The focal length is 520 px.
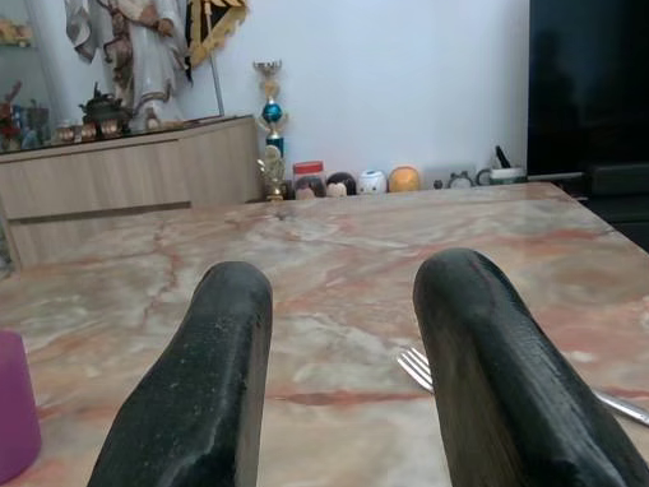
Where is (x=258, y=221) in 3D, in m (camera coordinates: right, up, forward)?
(-0.122, 0.041, 0.942)

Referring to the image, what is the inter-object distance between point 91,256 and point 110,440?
0.86 meters

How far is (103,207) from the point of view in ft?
4.24

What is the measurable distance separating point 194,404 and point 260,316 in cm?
2.8

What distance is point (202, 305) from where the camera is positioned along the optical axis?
0.09 meters

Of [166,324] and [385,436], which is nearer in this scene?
[385,436]

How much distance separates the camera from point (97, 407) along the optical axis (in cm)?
39.2

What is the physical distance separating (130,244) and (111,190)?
1.470ft

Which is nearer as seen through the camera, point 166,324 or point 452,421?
point 452,421

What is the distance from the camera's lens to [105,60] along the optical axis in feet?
4.95

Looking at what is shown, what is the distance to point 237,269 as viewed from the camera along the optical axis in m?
0.10

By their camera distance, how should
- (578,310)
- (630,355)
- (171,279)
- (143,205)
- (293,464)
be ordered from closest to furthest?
1. (293,464)
2. (630,355)
3. (578,310)
4. (171,279)
5. (143,205)

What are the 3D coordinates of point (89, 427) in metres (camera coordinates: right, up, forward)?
(-0.172, -0.135, 0.368)

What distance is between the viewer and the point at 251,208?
1058mm

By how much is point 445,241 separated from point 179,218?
22.54 inches

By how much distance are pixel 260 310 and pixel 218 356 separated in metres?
0.02

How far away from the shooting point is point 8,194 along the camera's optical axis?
132.2cm

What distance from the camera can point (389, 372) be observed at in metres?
0.40

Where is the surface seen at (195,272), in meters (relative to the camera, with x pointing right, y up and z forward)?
(-0.176, -0.039, 0.699)

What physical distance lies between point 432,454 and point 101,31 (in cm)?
153.6

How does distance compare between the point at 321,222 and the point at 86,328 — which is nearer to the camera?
the point at 86,328

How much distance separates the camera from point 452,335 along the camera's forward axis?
8.5cm

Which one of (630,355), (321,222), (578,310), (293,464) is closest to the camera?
(293,464)
